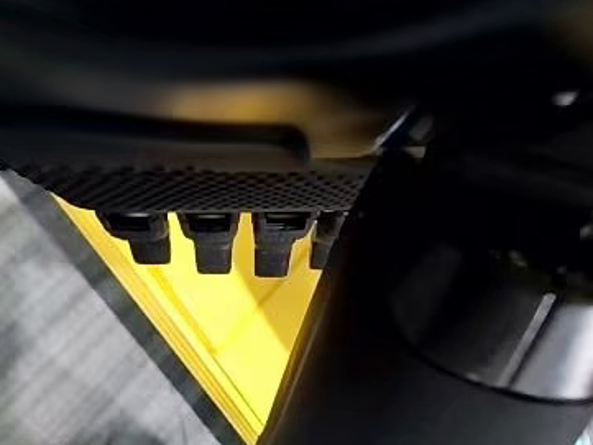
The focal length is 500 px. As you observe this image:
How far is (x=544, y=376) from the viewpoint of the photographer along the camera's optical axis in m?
0.053

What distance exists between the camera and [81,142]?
0.063m

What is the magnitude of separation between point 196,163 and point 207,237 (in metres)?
0.079

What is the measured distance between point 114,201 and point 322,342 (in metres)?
0.048

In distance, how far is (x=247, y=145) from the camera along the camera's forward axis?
6.4 centimetres

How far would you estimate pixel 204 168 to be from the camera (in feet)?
0.233

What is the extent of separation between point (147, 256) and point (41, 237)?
0.457 m

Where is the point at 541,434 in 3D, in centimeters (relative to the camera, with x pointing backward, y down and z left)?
(-5.5, 2.4, -2.7)

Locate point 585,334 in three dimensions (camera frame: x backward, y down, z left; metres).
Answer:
(-0.052, 0.011, -0.029)

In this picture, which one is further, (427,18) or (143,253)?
(143,253)

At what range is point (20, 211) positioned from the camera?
535mm

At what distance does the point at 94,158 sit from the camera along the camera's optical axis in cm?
6.8

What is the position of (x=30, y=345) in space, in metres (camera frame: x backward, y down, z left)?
(-0.520, 0.136, 0.298)

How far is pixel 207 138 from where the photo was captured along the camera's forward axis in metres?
0.063

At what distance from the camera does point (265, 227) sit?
0.433ft

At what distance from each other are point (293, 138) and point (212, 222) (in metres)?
0.078

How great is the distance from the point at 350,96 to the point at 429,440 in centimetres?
3.9

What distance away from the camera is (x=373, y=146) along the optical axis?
0.215 feet

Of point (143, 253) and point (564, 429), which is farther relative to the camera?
point (143, 253)

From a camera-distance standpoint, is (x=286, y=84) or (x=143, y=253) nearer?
(x=286, y=84)
